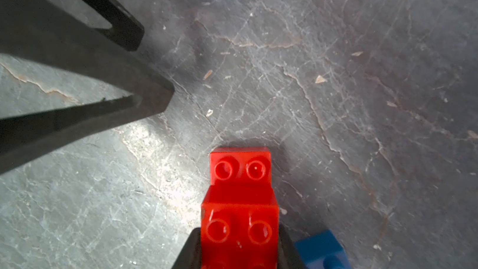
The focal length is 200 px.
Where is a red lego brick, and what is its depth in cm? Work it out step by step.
Pixel: (239, 206)
Opposite edges: (201, 216), (278, 216)
Apparent size = 278 − 201 = 77 px
Real size ≈ 3.3 cm
Distance = focal length × real size ÷ apparent size = 200 × 3.3 ÷ 77 = 8.6 cm
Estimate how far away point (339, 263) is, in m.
0.099
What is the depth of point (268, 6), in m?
0.116
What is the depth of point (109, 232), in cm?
12.9
